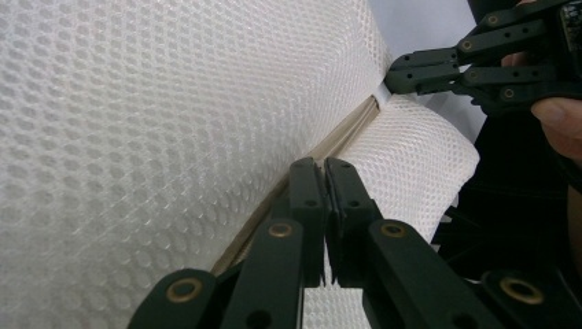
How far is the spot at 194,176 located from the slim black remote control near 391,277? I can't tell, because I don't see any slim black remote control.
